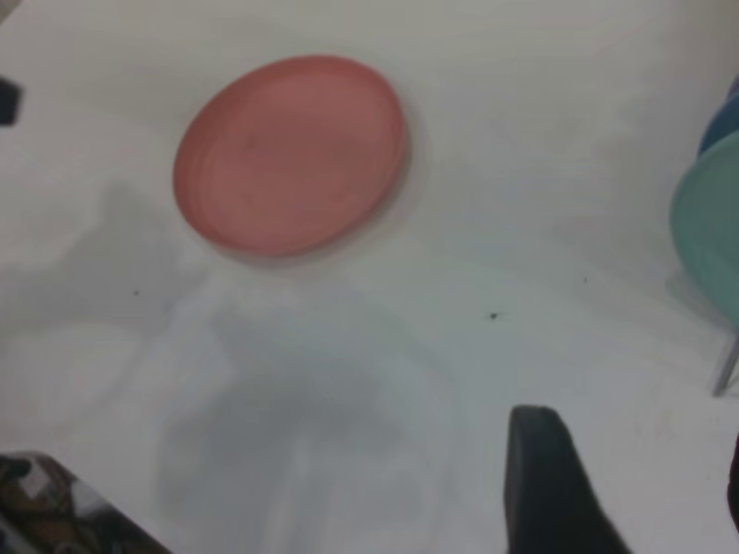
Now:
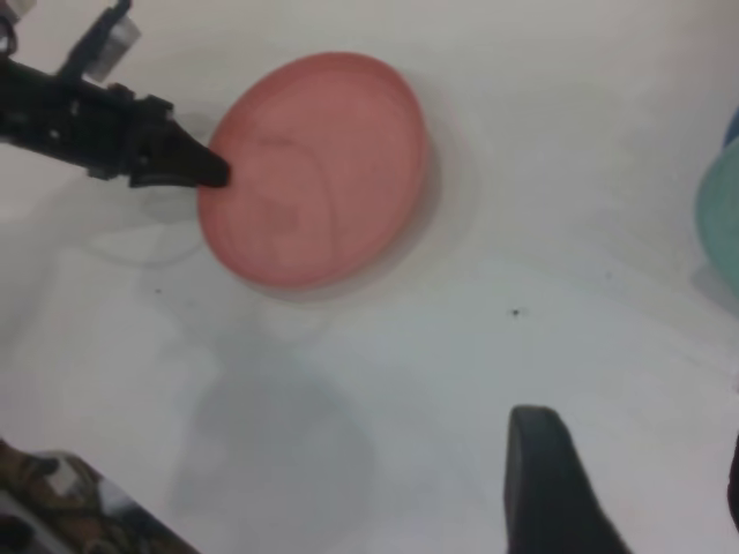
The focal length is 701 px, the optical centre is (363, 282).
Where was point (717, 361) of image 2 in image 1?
[691, 367]
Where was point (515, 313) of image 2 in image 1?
[492, 317]
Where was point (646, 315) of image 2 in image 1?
[622, 321]
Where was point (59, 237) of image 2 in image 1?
[37, 236]
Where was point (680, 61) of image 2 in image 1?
[658, 72]
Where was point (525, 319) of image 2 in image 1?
[502, 321]
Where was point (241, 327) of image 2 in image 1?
[221, 329]
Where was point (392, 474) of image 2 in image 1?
[370, 477]
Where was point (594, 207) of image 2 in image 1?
[572, 214]
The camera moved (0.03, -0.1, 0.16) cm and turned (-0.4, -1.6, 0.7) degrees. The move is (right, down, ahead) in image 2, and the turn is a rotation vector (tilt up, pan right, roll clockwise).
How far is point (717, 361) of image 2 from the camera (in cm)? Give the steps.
Same point in image 1: (691, 367)
Lens distortion: small
Corrected for the turn = (691, 367) rotated by (0.4, 1.6, -0.7) degrees = (716, 359)
Disparity in y = 359 - 361 = -2 px, too small to triangulate
Estimated depth ≈ 42.6 cm
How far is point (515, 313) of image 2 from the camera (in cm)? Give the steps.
Same point in image 1: (492, 317)
Lens distortion: small
Corrected for the turn = (492, 317) rotated by (0.4, 1.6, -0.7) degrees = (513, 311)
Disparity in x = 513 - 515 = -2 px, too small to triangulate
Estimated depth ≈ 48.2 cm
